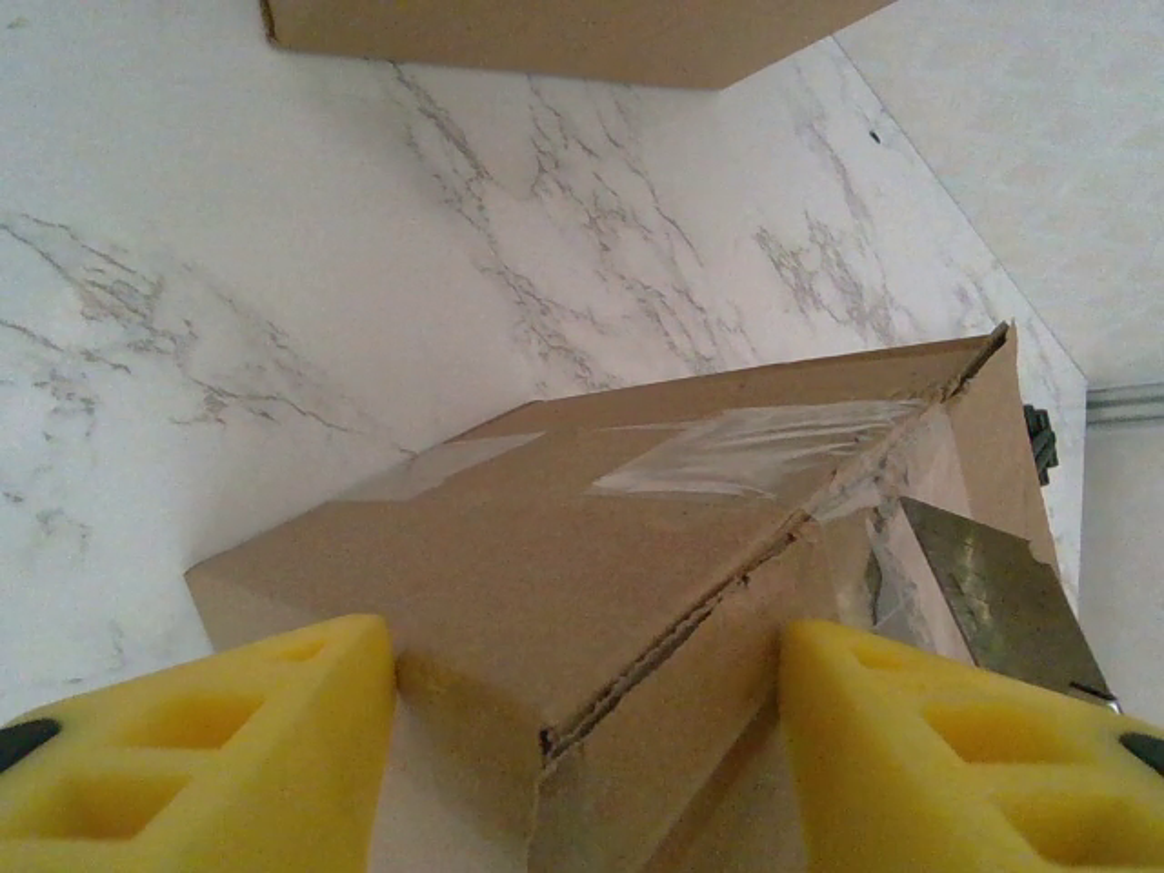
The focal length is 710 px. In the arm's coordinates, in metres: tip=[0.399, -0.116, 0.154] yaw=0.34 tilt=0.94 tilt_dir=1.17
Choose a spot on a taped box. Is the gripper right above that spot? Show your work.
Taped box: pixel (588, 571)
Going straight down, the gripper lands at: (586, 655)
Offset right in the picture ~ 0.002 m
Offset up in the picture ~ 0.011 m
Picture right, in the arm's axes = (cos(yaw), sin(yaw)) = (cos(0.34), sin(0.34)) = (0.943, 0.333)
Picture up, in the arm's axes = (-sin(yaw), cos(yaw)) = (-0.333, 0.943)
Move = offset right * picture right + offset up * picture up = 0.002 * (0.943, 0.333) + 0.011 * (-0.333, 0.943) = (-0.002, 0.011) m
New position = tip + move = (0.399, -0.116) + (-0.002, 0.011) = (0.397, -0.105) m
Length of the move = sqrt((-0.002)**2 + 0.011**2) = 0.011 m
Lined up (within 0.02 m)? 0.011 < 0.02, so yes
